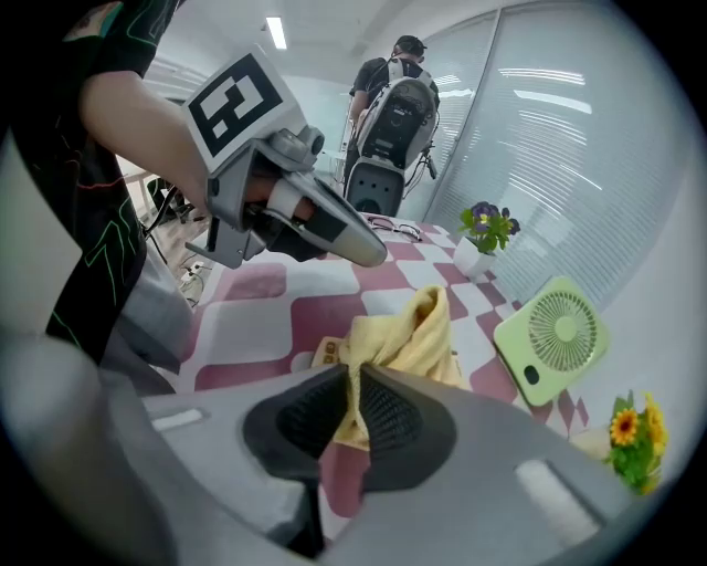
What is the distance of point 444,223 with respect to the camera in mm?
974

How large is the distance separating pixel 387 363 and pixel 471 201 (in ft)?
3.420

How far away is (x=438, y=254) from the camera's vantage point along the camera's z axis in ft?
1.171

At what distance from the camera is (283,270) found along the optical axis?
0.676ft

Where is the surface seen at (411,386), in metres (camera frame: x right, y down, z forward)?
(0.028, 0.051, 0.071)

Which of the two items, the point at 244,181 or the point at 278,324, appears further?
the point at 278,324

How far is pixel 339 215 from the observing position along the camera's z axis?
0.110 meters

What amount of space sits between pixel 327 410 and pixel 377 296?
14.8cm

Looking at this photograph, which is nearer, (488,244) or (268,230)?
(268,230)

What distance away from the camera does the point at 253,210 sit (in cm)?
11.4

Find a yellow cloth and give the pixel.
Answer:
(409,331)

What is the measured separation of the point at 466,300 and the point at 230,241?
13.27 inches

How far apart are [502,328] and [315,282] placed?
0.272 m

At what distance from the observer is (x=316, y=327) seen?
6.36 inches

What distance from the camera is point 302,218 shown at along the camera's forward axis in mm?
110

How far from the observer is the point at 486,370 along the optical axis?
0.163 m

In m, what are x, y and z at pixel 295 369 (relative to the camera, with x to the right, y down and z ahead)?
(-0.051, 0.075, 0.127)

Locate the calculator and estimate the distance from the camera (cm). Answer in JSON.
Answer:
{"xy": [326, 352], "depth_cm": 13.0}

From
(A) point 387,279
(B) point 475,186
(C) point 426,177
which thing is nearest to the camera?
(A) point 387,279
